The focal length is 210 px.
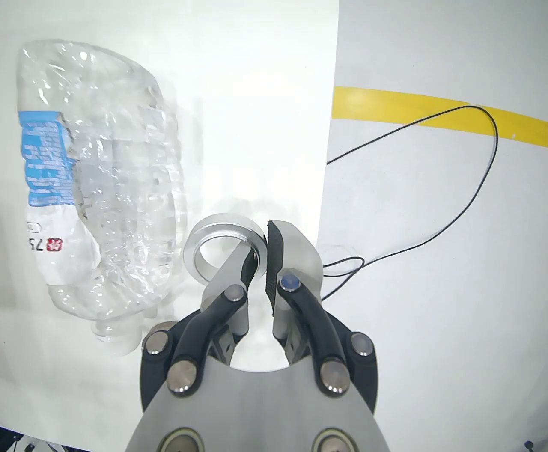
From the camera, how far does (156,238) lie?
0.124 meters

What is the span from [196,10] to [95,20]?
0.069 metres

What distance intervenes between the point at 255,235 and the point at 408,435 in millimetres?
1600

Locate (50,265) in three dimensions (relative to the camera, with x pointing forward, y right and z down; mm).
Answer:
(101, -116, 23)

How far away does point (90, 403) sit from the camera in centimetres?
19.7

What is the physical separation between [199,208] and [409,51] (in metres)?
0.911

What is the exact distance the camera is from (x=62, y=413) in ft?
0.667

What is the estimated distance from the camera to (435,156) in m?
0.694

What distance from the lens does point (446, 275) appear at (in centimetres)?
77.9

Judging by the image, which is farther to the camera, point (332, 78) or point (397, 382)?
point (397, 382)

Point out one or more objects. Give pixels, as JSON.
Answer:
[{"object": "thin black cable", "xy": [432, 117]}]

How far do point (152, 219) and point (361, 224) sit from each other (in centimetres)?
71.8

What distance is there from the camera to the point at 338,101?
658mm

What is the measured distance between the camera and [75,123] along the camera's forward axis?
0.089m

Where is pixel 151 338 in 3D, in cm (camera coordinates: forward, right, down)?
(6.9, -4.1, 4.0)

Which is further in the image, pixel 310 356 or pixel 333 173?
pixel 333 173

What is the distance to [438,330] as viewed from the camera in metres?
0.836
